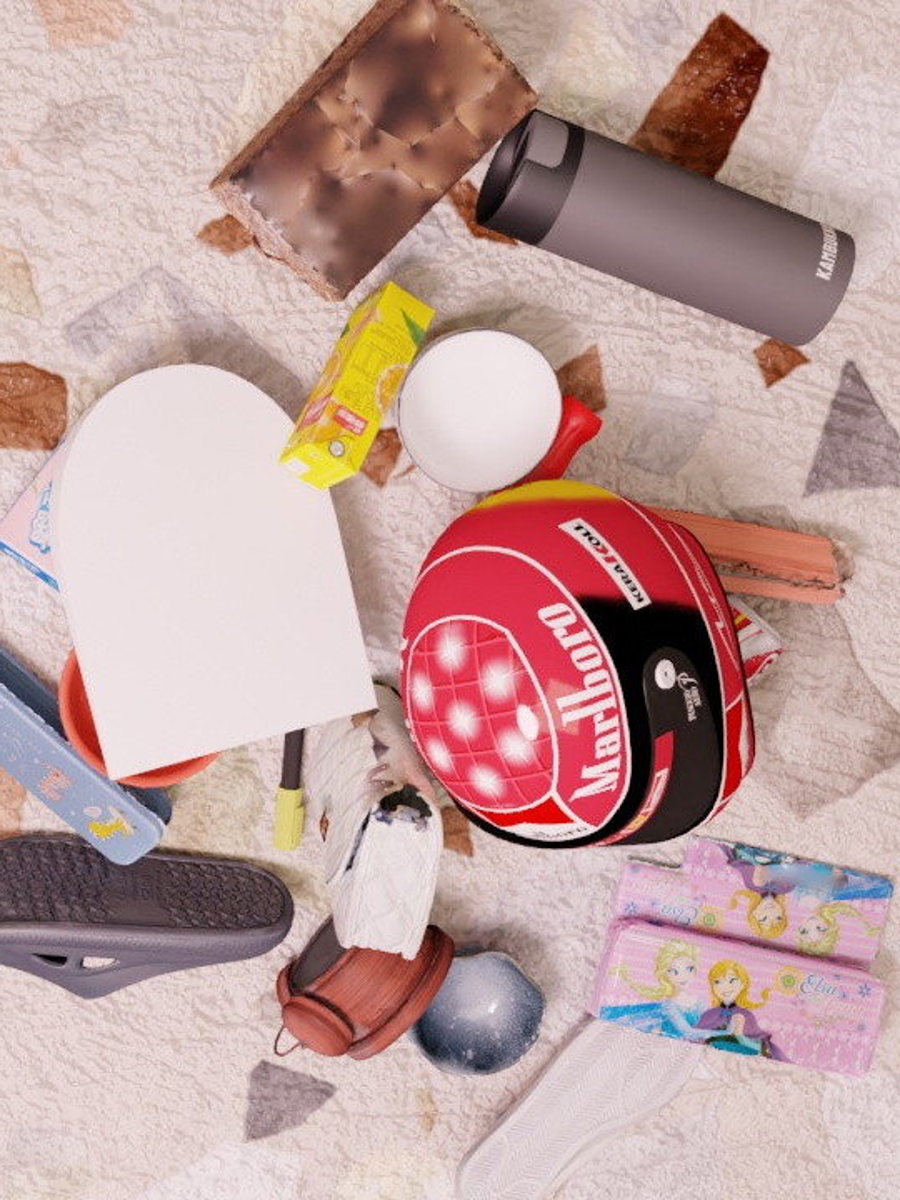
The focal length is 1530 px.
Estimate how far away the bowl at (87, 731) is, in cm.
110.5
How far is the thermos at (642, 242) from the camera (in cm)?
103.1
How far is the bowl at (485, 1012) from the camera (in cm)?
119.8
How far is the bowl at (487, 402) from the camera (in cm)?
106.4
